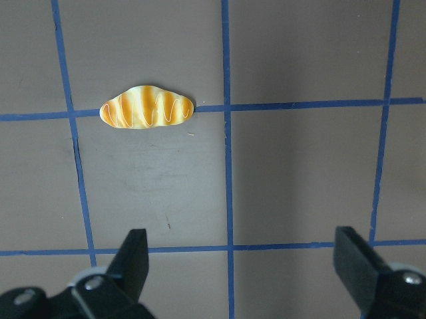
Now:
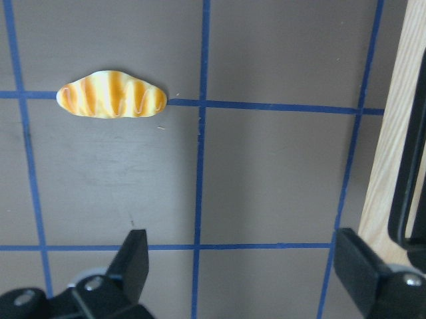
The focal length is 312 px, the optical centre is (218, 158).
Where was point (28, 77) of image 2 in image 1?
[75, 98]
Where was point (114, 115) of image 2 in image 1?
[147, 125]
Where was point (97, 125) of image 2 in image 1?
[134, 135]
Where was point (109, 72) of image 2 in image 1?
[142, 87]
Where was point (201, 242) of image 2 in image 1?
[234, 243]
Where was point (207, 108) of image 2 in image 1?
[232, 112]
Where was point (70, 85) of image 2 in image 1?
[110, 101]
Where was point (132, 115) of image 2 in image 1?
[163, 123]
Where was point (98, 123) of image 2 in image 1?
[135, 134]
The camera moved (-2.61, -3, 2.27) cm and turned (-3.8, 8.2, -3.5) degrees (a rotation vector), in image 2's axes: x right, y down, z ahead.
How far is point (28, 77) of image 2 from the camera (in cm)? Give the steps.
Match in image 1: (75, 98)
Lens distortion: small
With the camera's turn undone = (75, 98) rotated by (3.8, -8.2, 3.5) degrees = (19, 59)
Disparity in y = 59 - 77 = -18 px
Pixels from centre = 59 - 158 = -99 px
Depth = (focal length * move down - pixels from centre * move ahead) / disparity = (312 * (-3) - (-99) * 2.27) / (-18) = (-936 - (-224.73)) / (-18) = -711.27 / (-18) = 39.5 cm
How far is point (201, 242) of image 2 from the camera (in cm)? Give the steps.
Match in image 1: (234, 243)
Lens distortion: small
With the camera's turn undone = (234, 243) rotated by (3.8, -8.2, 3.5) degrees = (185, 221)
Disparity in y = 221 - 242 = -21 px
Pixels from centre = 221 - 158 = 63 px
Depth = (focal length * move down - pixels from centre * move ahead) / disparity = (312 * (-3) - 63 * 2.27) / (-21) = (-936 - 143.01) / (-21) = -1079.01 / (-21) = 51.4 cm
